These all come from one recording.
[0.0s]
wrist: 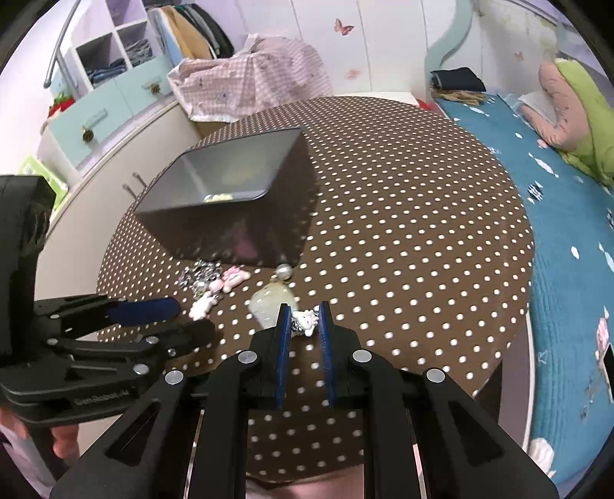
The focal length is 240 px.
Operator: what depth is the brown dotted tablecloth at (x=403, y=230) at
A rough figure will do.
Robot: about 173 millimeters
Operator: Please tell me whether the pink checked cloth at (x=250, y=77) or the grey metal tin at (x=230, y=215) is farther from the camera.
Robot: the pink checked cloth
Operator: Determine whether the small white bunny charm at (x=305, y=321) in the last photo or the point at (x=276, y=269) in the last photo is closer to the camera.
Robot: the small white bunny charm at (x=305, y=321) in the last photo
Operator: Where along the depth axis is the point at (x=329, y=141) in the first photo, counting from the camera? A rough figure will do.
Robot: about 285 millimeters
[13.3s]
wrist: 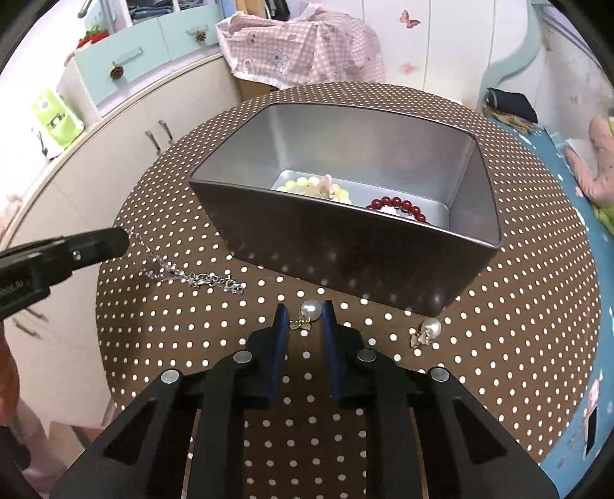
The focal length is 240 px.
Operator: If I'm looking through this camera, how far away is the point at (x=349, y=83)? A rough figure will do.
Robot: about 344 millimeters
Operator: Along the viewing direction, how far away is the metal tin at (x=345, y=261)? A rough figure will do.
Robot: about 105 millimeters
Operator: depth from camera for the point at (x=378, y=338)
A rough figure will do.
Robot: about 118 millimeters
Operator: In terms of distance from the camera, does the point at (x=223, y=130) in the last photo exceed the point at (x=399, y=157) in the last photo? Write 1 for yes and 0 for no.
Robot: 1
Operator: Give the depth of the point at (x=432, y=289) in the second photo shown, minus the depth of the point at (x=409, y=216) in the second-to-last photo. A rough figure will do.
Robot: -87 millimeters
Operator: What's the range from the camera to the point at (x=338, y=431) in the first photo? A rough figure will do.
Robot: about 104 millimeters
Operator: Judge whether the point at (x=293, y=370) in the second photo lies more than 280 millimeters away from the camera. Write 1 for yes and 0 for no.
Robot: 0
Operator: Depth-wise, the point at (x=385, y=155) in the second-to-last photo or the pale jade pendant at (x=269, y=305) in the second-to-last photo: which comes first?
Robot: the pale jade pendant at (x=269, y=305) in the second-to-last photo
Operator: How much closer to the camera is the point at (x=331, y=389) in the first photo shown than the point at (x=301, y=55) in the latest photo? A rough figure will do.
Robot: 576 millimeters
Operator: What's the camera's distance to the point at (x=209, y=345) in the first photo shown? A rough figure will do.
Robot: about 155 millimeters
